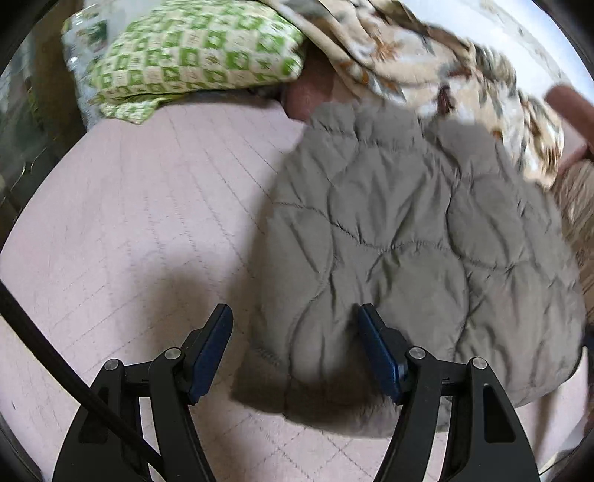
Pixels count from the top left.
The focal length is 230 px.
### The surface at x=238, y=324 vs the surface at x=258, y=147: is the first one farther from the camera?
no

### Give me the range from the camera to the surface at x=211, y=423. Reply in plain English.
The distance from the camera to the surface at x=211, y=423 is 12.5 centimeters.

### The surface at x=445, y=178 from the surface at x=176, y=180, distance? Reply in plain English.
The actual distance between the surface at x=445, y=178 and the surface at x=176, y=180 is close to 30.4 centimeters.

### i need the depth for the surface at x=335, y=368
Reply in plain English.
From the lens, the surface at x=335, y=368 is about 9.6 centimeters away.

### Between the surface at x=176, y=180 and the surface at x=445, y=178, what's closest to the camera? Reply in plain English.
Between the surface at x=176, y=180 and the surface at x=445, y=178, the one that comes first in depth is the surface at x=445, y=178.

